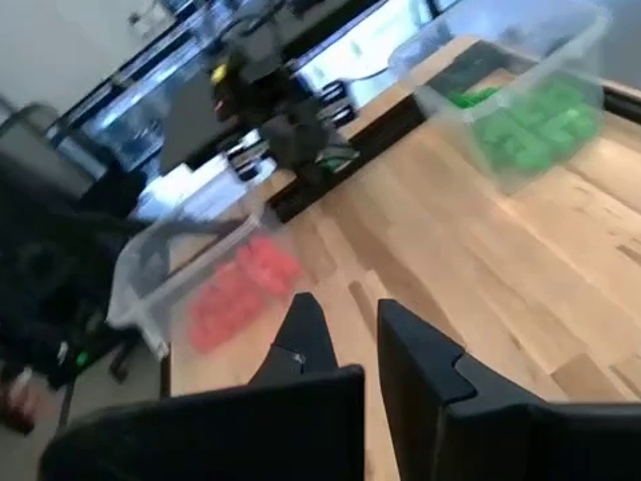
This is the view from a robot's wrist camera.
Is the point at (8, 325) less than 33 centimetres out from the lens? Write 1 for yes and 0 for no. 0
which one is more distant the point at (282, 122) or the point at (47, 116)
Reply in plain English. The point at (47, 116) is the more distant one.
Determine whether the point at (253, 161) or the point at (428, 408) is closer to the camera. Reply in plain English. Looks like the point at (428, 408).
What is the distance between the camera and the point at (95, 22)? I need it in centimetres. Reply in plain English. That's 274.1 centimetres.
